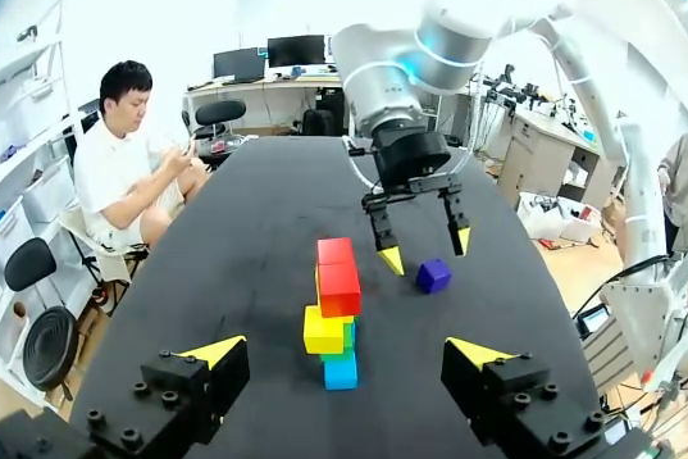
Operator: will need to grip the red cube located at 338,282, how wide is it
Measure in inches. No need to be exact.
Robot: approx. 1 in
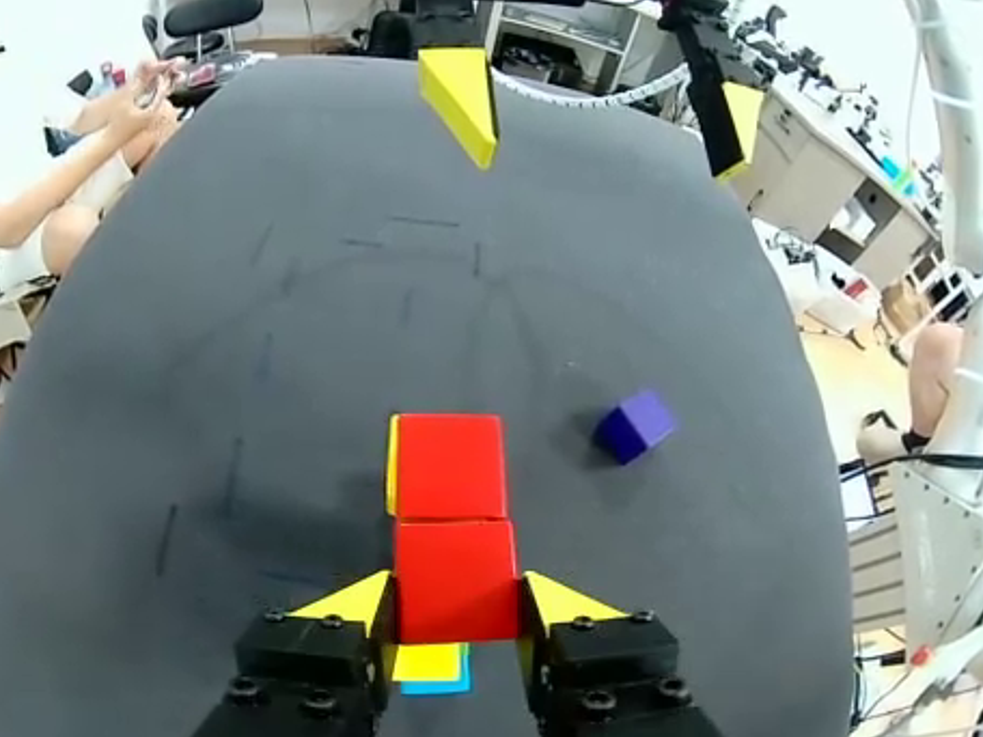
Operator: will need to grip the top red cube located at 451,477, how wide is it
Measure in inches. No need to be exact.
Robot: approx. 1 in
